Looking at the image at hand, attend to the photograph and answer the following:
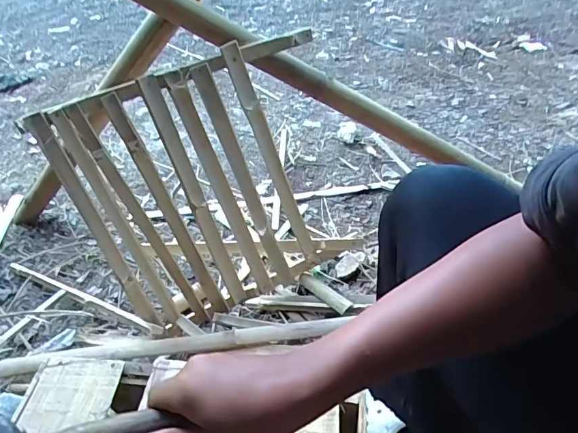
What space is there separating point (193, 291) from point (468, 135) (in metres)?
0.992

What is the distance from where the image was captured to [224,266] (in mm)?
911

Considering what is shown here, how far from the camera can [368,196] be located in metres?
1.253

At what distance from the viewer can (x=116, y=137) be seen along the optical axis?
0.730 metres

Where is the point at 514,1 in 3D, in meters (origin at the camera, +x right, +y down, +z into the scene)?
(1.086, -1.037, 2.157)

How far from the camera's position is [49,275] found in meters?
1.061

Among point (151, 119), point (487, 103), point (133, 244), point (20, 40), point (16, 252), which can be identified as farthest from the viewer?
point (20, 40)

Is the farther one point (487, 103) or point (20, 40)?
point (20, 40)

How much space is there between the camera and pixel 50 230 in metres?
1.186

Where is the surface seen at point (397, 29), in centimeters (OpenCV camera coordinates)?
(51.7, -89.0, 212.7)

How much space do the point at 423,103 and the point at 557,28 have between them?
2.717ft

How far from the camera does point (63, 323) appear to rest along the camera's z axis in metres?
0.962

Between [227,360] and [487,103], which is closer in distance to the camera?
[227,360]

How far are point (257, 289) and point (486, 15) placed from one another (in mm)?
1841

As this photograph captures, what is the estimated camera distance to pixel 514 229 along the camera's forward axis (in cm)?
35.5

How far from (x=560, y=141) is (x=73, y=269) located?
1.424 m

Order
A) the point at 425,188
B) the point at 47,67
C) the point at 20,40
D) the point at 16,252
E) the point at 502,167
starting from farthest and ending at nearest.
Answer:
the point at 20,40
the point at 47,67
the point at 502,167
the point at 16,252
the point at 425,188

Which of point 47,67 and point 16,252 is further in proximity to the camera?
point 47,67

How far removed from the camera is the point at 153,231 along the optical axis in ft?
2.745

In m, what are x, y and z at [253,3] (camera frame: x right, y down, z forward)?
(-0.201, -1.222, 2.542)

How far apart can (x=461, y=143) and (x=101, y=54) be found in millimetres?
1733

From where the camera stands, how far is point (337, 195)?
1256 millimetres

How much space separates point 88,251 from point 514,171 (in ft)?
3.815
